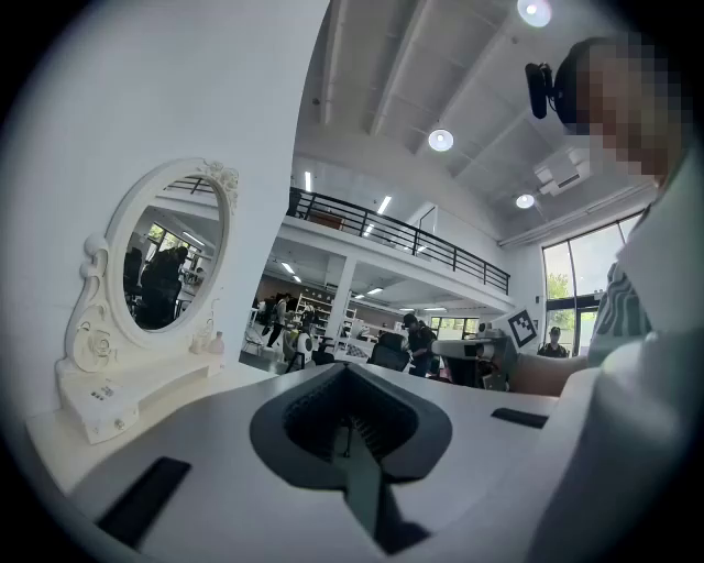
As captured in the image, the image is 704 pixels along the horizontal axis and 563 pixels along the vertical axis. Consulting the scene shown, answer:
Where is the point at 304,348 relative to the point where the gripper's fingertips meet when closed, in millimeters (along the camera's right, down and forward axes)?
(-580, 767, 1836)

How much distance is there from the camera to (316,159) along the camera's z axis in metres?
3.822

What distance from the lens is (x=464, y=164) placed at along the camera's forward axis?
12.033 feet

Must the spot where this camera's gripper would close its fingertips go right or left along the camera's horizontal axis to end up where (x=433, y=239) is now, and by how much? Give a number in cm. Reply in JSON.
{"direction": "right", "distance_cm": 215.8}

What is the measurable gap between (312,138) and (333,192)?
1.898m

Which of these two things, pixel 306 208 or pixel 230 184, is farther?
pixel 306 208

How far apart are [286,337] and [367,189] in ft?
15.466

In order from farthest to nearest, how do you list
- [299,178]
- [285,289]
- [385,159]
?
[285,289], [299,178], [385,159]

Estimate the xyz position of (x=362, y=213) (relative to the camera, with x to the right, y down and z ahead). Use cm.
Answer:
(28.2, -159.1, 370.5)

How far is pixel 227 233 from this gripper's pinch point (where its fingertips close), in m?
0.812

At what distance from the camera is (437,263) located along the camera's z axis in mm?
3898

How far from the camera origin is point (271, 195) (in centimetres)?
96.0

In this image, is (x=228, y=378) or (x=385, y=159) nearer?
(x=228, y=378)

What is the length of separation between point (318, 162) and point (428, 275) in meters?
4.367

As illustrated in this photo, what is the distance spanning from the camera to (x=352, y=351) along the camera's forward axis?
142.54 inches

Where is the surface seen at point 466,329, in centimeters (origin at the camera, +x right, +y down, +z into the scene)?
(457.0, 186.0, 562.6)

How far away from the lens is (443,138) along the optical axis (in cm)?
241.2

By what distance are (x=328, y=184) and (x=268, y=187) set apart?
4.805 metres

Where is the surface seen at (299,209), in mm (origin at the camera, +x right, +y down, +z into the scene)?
(-1154, -1662, 3543)

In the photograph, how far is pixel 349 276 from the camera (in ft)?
10.425

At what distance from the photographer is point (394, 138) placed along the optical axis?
382.6cm

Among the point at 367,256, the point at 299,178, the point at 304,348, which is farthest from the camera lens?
the point at 299,178

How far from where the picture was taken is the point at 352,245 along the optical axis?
3295mm

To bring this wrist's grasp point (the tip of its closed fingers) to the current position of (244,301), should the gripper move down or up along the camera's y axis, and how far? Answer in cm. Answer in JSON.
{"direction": "down", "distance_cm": 8.8}

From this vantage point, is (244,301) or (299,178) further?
(299,178)

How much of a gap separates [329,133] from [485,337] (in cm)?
550.9

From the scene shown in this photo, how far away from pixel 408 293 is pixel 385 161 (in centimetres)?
394.2
